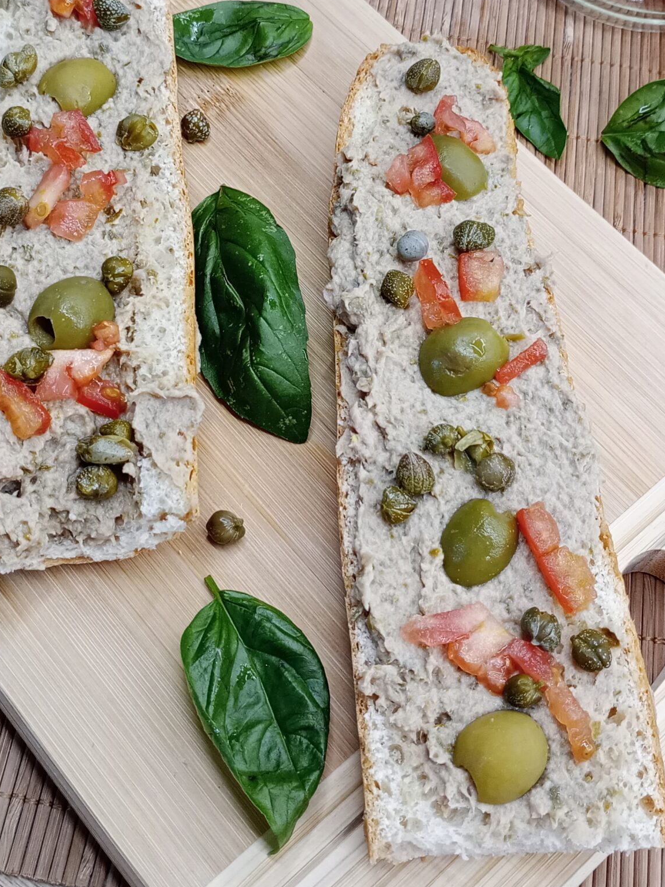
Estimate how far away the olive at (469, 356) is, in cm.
27.2
